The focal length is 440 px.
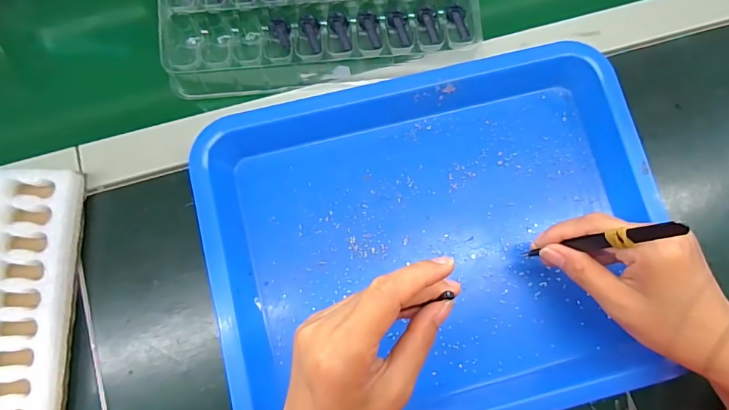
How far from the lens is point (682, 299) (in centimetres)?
23.2

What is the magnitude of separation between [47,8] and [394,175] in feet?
1.31

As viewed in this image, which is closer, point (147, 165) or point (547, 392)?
point (547, 392)

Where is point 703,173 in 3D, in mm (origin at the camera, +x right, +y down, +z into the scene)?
(280, -26, 341)

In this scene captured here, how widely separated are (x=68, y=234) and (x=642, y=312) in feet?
1.31

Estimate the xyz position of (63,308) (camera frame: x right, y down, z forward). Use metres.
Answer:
(-0.217, 0.076, 0.334)

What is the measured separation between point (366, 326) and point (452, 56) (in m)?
0.25

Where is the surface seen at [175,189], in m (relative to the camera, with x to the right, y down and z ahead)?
(-0.148, -0.011, 0.363)

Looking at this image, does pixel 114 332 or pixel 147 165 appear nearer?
pixel 114 332

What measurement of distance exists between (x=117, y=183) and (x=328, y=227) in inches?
6.94

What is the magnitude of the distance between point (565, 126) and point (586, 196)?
6.2 centimetres

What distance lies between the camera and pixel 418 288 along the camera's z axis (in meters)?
0.21

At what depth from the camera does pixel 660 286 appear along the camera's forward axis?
23.6cm

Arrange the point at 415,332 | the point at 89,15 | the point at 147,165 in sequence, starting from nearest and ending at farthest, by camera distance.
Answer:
the point at 415,332 → the point at 147,165 → the point at 89,15

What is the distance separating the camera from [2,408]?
12.23 inches

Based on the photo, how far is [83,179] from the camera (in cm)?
36.5

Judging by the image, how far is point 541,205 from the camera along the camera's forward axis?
1.119ft

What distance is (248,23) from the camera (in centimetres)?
37.5

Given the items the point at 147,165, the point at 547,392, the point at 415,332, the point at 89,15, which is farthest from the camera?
the point at 89,15

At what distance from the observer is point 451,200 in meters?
0.35

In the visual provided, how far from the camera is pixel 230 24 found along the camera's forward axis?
1.240 feet

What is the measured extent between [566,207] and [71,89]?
0.51 meters

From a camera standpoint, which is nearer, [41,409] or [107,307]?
[41,409]
